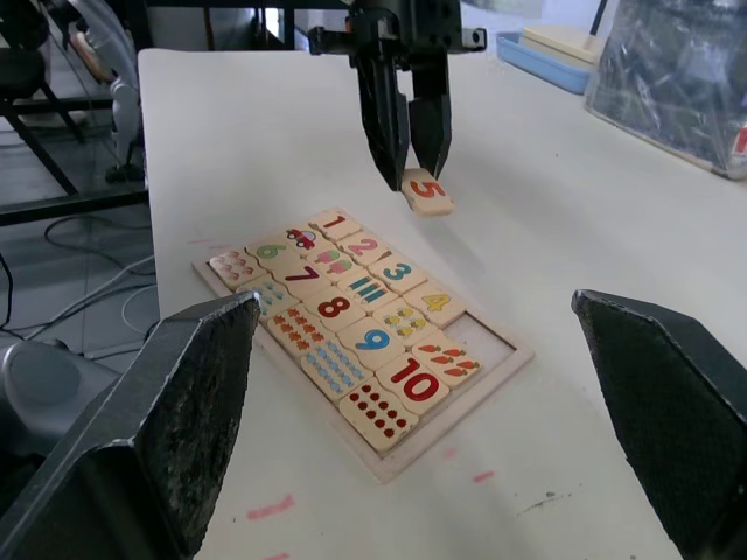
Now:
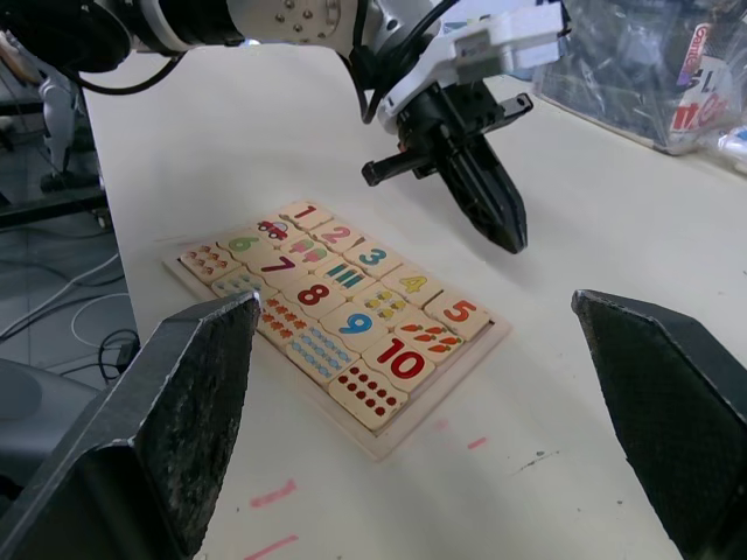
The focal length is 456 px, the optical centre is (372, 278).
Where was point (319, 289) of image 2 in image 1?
[340, 302]
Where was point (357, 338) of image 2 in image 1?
[373, 355]
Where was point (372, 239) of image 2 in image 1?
[399, 254]
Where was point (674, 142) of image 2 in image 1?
[735, 166]
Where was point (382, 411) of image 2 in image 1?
[391, 432]
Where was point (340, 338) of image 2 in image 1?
[355, 354]
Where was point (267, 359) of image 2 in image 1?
[282, 370]
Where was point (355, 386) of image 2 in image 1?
[366, 405]
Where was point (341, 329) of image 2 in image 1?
[357, 344]
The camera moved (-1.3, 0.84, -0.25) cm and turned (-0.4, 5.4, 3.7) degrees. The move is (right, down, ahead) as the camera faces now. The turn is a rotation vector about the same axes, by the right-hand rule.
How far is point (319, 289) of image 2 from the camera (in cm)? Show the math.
Match in image 1: (340, 302)
Lens distortion: small
With the camera's turn undone = (340, 302) rotated by (0.4, -5.4, -3.7) degrees = (298, 302)
Disparity in x = 298 - 319 = -21 px
Pixels from centre = 298 - 372 = -74 px
Depth = (focal length * move right - pixels from centre * move ahead) / disparity = (456 * (-1.3) - (-74) * (-0.25)) / (-21) = (-592.8 - 18.5) / (-21) = -611.3 / (-21) = 29.1 cm
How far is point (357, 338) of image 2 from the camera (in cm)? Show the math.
Match in image 1: (373, 355)
Lens distortion: small
With the camera's turn undone = (373, 355) rotated by (0.4, -5.4, -3.7) degrees = (335, 353)
Disparity in x = 335 - 357 = -22 px
Pixels from centre = 335 - 372 = -37 px
Depth = (focal length * move right - pixels from centre * move ahead) / disparity = (456 * (-1.3) - (-37) * (-0.25)) / (-22) = (-592.8 - 9.25) / (-22) = -602.05 / (-22) = 27.4 cm
